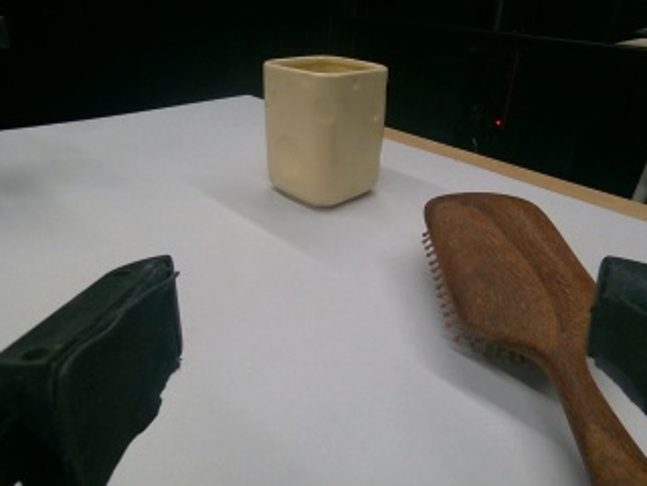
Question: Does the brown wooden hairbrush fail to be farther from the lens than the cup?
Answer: yes

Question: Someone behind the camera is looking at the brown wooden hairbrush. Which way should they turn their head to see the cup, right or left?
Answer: left

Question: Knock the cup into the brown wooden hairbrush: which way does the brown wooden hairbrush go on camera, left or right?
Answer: right

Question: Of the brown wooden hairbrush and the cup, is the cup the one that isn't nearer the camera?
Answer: yes

